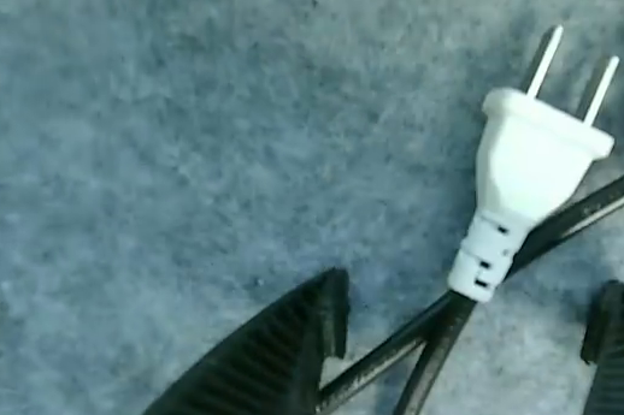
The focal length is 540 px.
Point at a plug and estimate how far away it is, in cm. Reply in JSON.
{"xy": [536, 154], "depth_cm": 10.2}
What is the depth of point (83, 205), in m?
0.12
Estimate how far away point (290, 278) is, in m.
0.12
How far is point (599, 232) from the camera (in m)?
0.12
